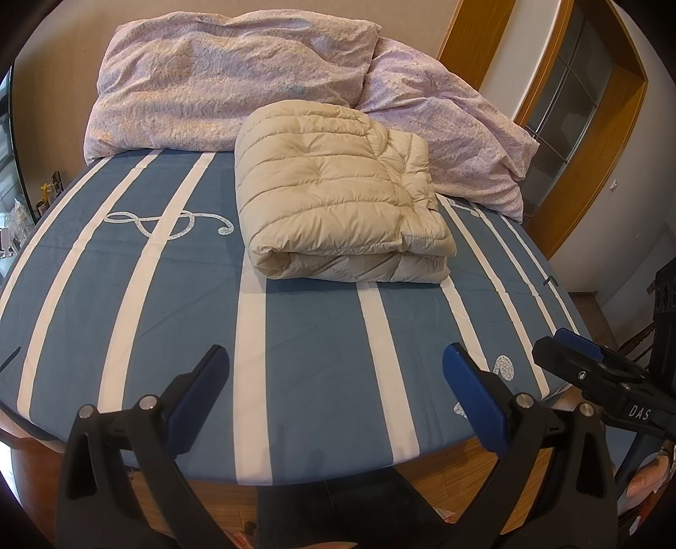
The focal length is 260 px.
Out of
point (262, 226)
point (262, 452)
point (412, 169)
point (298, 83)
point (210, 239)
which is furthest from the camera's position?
point (298, 83)

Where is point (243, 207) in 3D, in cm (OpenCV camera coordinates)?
(-10.3, -7.5, 26.7)

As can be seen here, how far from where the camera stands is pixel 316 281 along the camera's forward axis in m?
0.296

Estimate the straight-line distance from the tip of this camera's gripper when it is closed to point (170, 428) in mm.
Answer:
91

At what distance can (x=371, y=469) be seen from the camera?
0.177 m

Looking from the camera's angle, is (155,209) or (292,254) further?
(155,209)

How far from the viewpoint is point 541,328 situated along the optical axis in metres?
0.360

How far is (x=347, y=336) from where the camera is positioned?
258 mm

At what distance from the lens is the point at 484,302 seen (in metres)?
0.356

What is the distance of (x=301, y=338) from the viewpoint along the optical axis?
0.243 m

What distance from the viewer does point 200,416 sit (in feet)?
0.233

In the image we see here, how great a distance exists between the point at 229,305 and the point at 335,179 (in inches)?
7.13

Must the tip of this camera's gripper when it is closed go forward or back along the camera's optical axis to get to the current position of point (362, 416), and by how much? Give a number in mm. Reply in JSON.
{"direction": "forward", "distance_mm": 75}

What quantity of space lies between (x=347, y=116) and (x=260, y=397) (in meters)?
0.394

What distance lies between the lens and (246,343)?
223 mm

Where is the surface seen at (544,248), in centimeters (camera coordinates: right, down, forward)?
(140.3, -18.2, 133.2)

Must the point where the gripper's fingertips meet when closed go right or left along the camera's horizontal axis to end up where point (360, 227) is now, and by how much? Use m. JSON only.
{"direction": "right", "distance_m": 0.023}

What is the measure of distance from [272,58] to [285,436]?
58.6cm

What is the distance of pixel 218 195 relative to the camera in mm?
354

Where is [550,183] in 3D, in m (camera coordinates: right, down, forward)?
(1.432, -0.621, 1.218)

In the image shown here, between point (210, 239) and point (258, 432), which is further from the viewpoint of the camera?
point (210, 239)

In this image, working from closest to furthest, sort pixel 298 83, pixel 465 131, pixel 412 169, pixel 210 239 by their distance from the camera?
pixel 210 239 → pixel 412 169 → pixel 298 83 → pixel 465 131

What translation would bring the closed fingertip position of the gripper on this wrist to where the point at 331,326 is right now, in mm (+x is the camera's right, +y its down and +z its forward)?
(-5, 17, 130)

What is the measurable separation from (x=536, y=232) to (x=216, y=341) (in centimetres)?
194.2

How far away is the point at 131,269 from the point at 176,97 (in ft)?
1.235

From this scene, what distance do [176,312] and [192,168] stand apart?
0.302 m
